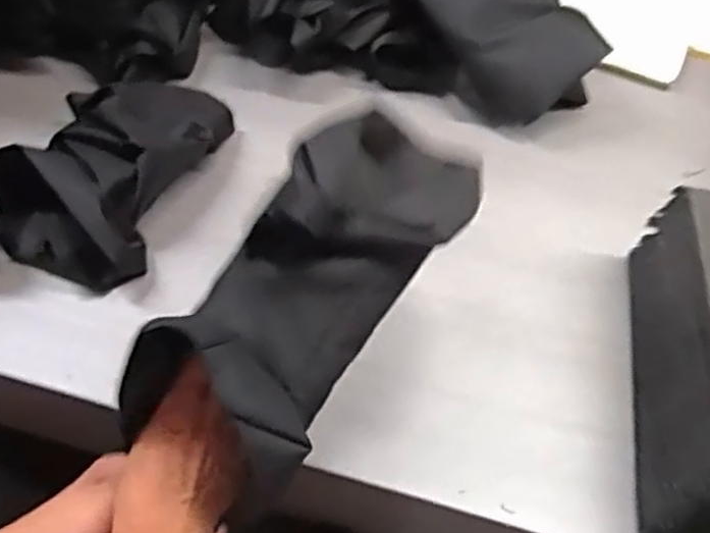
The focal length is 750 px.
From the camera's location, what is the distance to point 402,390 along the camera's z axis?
59.2 cm

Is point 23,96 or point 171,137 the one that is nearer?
point 171,137

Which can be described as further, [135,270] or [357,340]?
[135,270]

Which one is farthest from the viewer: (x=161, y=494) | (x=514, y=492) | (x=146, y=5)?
(x=146, y=5)

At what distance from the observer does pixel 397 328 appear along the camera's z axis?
0.626m

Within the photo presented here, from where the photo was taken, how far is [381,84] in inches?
31.39

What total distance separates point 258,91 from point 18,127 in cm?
24.7

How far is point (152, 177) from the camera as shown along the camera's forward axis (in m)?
0.646

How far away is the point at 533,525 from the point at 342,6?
0.540 meters

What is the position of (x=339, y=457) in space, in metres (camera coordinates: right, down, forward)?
(-0.011, 0.140, 0.549)

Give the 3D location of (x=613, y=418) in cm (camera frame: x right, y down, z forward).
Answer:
(20.3, 11.9, 58.9)

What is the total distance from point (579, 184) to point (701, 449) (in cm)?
31.8

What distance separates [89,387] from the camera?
0.580 meters

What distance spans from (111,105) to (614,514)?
0.528 metres

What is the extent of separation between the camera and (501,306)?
0.644 m

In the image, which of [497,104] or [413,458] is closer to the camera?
[413,458]

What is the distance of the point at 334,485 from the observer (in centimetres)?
55.5

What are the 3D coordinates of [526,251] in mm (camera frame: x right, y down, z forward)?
(155, -14, 678)

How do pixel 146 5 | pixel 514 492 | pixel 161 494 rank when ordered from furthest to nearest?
pixel 146 5 → pixel 514 492 → pixel 161 494

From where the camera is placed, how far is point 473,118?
78.6 centimetres

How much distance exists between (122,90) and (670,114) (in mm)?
557

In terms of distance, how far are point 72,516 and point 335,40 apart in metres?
0.530

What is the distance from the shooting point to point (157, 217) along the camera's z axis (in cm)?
66.8
